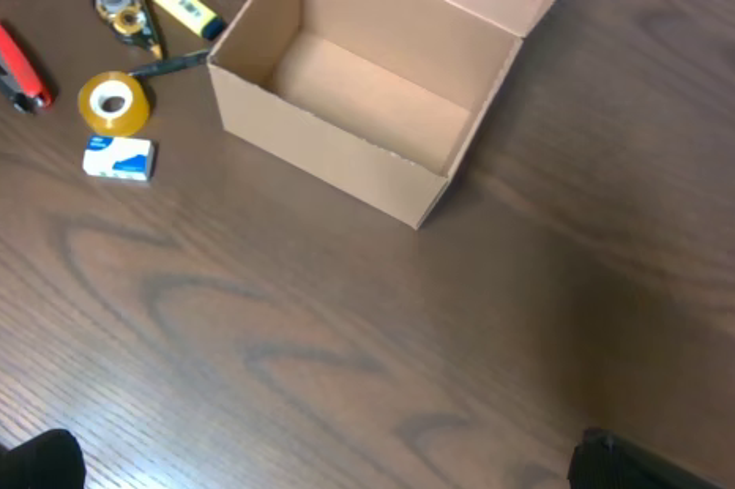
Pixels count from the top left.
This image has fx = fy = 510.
Pulling the tape roll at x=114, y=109 to centre it in the picture: is the trailing edge its right or left side?
(1) right
(2) left
Answer:
2
If the centre marker had to be moved to sit on the tape roll, should the marker go left or right?
(1) left
(2) right
Answer:
1
Should someone behind the camera, looking the same way, grab the small blue-and-white box at x=119, y=156 with their right or left hand to avoid reaching across their body?
(1) right
(2) left
Answer:
2
